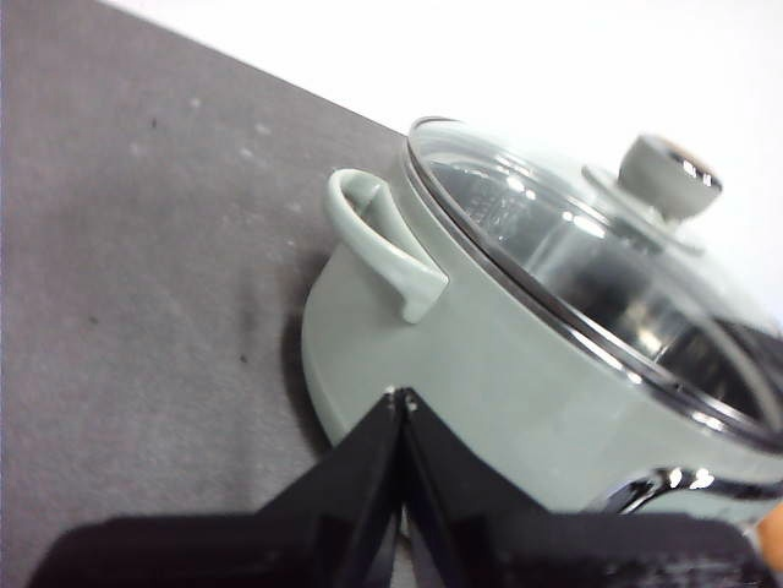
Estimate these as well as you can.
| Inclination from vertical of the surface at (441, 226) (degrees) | 11 |
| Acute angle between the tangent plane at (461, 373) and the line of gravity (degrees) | 3 |
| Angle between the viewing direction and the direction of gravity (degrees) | 61 |
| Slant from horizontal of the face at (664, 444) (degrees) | 80 |
